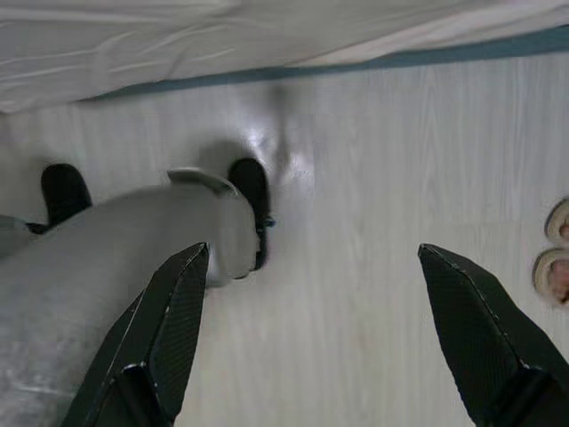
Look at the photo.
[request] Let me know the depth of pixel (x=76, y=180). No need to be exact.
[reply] About 59 cm
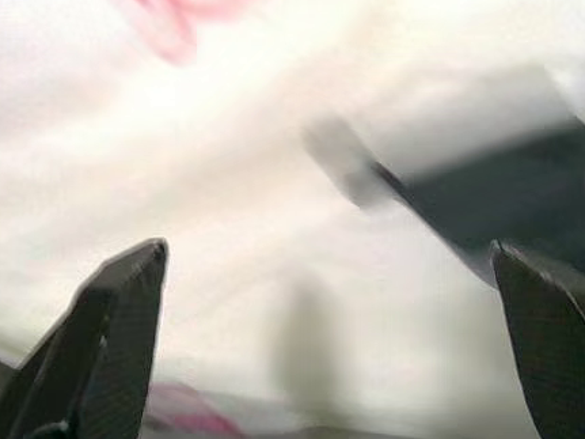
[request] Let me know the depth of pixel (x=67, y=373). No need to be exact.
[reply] About 7 cm
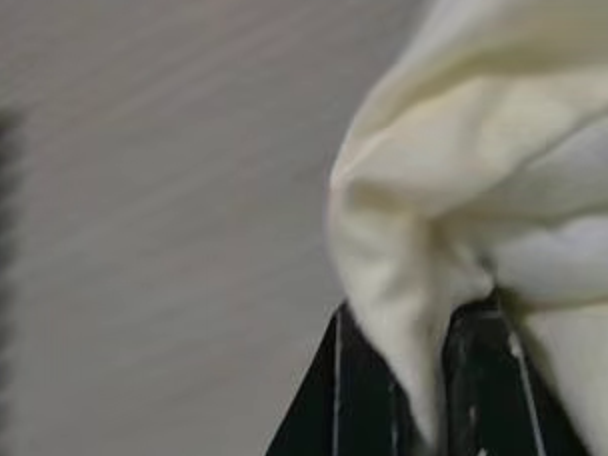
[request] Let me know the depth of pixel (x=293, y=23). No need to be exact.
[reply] About 82 cm
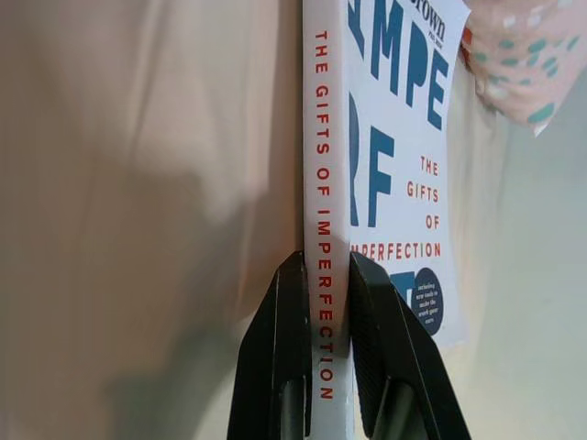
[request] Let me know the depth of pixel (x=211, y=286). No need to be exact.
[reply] About 9 cm
